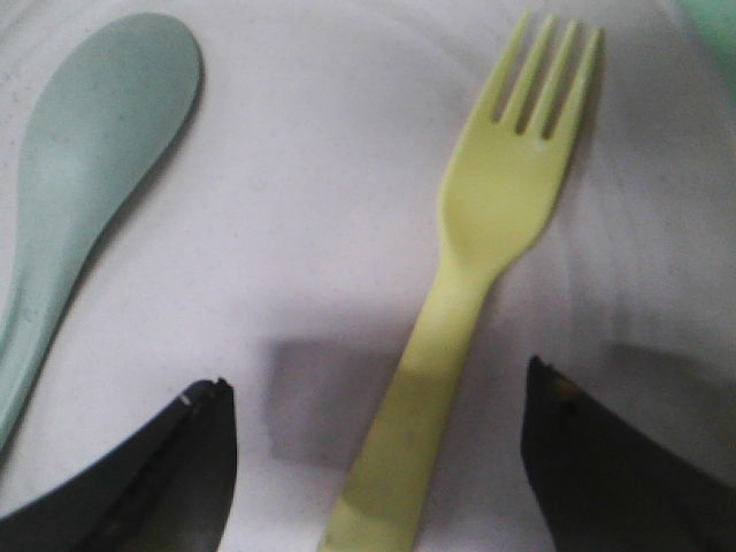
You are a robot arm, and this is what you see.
To point right at the teal-green curved utensil at pixel (113, 106), the image-frame shift for the gripper is up.
Aligning the TCP with the teal-green curved utensil at pixel (113, 106) requires a shift to the left.
